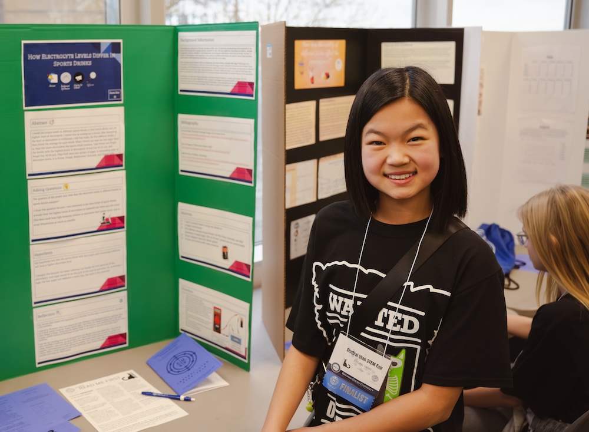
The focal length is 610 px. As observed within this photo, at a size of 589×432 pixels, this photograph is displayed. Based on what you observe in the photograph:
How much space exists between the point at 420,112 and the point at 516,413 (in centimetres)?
84

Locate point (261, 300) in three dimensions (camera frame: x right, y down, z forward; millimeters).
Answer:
(-127, 327, 2369)

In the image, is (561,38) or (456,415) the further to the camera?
(561,38)

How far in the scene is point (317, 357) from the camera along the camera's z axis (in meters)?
1.36

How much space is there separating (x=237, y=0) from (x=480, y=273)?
172 centimetres

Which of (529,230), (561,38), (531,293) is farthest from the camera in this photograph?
(561,38)

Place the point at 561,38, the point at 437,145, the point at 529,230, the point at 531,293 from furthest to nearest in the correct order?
the point at 561,38 → the point at 531,293 → the point at 529,230 → the point at 437,145

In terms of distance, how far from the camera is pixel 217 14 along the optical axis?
242 centimetres

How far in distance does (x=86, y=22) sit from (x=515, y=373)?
1741mm

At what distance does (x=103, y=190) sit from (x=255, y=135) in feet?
1.62

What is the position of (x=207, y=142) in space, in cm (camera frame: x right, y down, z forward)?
(-26, -22, 183)

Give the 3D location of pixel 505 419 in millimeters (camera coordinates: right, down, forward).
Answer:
(558, 537, 1611)

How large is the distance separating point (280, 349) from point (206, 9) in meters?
1.34

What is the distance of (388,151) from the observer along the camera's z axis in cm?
117

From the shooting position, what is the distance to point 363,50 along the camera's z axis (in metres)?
2.19

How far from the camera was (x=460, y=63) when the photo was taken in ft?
7.46

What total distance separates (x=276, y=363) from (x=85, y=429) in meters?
0.62

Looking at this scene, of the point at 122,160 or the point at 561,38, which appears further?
the point at 561,38

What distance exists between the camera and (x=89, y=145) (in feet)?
5.77

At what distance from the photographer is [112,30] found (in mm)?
1724

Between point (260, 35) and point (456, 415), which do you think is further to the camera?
point (260, 35)

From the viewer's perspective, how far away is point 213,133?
1.80m

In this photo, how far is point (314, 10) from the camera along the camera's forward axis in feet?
9.09
